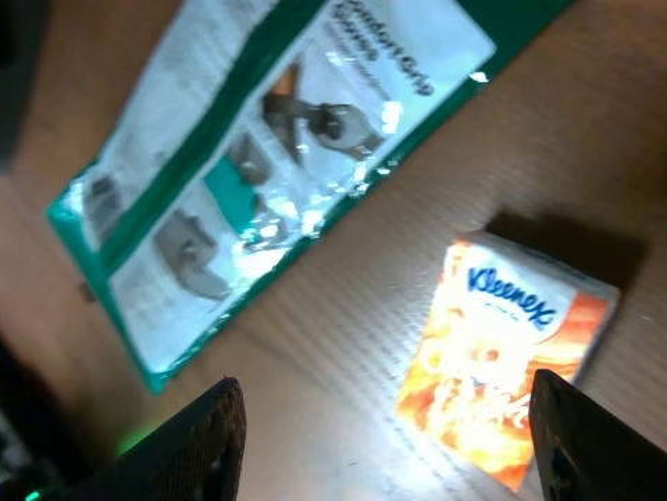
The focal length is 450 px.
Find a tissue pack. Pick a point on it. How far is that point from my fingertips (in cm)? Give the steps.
Where the fingertips would meet: pixel (377, 414), depth ≈ 9.5 cm
Tissue pack: pixel (514, 354), depth ≈ 13.8 cm
Forward = object depth - fingertip depth = 13.8 - 9.5 = 4.3 cm
Right of the fingertips ≈ 4.2 cm
Down from the fingertips ≈ -0.3 cm
Total distance = √(forward² + right² + down²) = √(4.3² + 4.2² + (-0.3)²) = 6.0 cm
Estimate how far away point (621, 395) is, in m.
0.15
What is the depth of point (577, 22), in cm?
14.6
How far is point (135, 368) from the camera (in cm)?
28.8
